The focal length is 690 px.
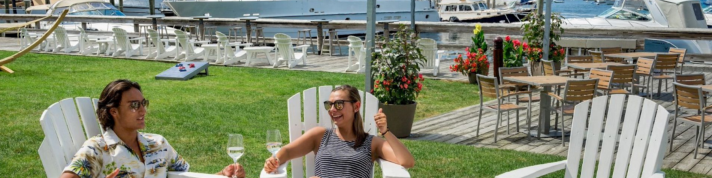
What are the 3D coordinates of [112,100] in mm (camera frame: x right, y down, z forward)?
(-1146, 55, 3275)

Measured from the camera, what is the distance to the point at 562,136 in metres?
6.64

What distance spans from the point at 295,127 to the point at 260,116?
406 centimetres

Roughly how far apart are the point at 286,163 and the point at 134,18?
18.5 m

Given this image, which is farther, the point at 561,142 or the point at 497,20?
the point at 497,20

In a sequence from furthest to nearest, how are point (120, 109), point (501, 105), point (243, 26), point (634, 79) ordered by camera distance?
1. point (243, 26)
2. point (634, 79)
3. point (501, 105)
4. point (120, 109)

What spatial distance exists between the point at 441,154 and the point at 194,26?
50.0 ft

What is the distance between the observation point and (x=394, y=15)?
3027 centimetres

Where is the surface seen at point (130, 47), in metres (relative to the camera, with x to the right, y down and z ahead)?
(-5.57, -1.03, 17.19)

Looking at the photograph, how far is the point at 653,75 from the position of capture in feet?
34.6

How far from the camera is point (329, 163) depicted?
387 centimetres

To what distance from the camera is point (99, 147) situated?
3.26 m

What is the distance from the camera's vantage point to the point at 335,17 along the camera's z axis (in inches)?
1103

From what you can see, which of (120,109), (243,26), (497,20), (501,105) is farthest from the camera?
(497,20)

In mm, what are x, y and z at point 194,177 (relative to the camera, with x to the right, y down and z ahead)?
(-792, 432, 3399)

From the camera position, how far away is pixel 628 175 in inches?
144

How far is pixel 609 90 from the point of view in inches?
305

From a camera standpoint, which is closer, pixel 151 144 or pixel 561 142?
pixel 151 144

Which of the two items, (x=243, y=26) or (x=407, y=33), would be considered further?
(x=243, y=26)

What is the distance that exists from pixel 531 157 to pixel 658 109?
2.68 m

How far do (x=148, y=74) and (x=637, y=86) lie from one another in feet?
28.4

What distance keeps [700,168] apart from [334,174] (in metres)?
3.57

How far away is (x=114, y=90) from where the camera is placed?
327 cm
